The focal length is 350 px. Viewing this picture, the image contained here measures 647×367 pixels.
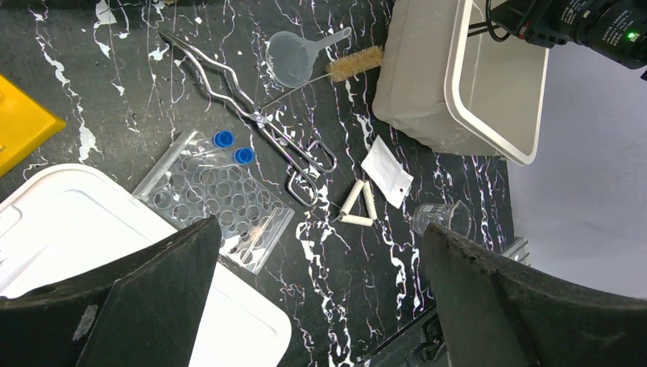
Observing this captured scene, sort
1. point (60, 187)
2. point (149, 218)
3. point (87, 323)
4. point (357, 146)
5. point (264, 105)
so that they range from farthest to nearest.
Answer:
point (357, 146) > point (264, 105) > point (149, 218) > point (60, 187) > point (87, 323)

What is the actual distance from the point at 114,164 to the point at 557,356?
1.064ft

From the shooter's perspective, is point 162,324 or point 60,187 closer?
point 162,324

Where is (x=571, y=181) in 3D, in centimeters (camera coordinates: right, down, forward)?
(48.8, -0.5, 67.6)

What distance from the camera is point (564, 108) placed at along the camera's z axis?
0.655m

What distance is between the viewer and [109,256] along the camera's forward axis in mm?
283

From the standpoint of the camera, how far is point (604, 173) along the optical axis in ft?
2.077

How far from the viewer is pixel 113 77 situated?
294mm

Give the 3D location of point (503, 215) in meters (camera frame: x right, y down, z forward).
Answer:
(0.380, 0.068, 0.728)

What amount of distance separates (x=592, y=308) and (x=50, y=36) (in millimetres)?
359

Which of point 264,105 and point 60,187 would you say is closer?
point 60,187

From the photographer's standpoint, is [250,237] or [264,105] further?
[264,105]

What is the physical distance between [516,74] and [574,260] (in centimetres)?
44.5

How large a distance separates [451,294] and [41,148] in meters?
0.307

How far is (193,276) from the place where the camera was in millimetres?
121

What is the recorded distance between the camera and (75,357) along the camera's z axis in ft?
0.212

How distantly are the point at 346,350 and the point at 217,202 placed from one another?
0.271m

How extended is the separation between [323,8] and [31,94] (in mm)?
317

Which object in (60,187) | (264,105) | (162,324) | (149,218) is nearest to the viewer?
(162,324)

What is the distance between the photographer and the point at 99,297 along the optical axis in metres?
0.071

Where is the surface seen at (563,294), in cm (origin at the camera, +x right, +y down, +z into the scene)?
(4.9, 2.3, 7.1)

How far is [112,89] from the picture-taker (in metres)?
0.293

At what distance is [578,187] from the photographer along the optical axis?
671 mm
